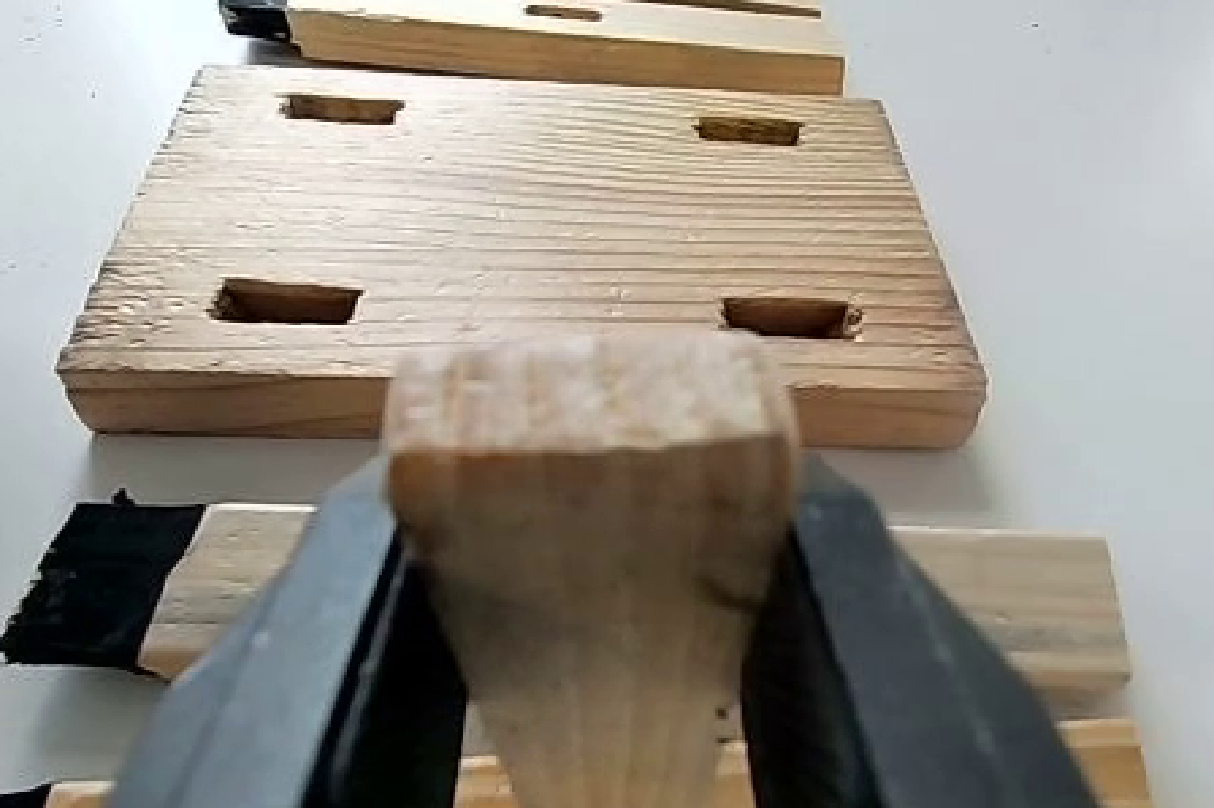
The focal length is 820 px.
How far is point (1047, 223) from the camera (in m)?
0.299
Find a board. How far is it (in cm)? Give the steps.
Location: (331, 223)
Edges: (115, 246), (944, 271)
Size in the image = √((944 - 115)² + (271 - 246)²) = 829 px
Physical size ≈ 23.4 cm
Distance from the camera = focal length · physical size / size in the image = 820 · 23.4 / 829 = 23.1 cm
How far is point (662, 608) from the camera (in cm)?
7.5
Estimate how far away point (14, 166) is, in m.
0.279
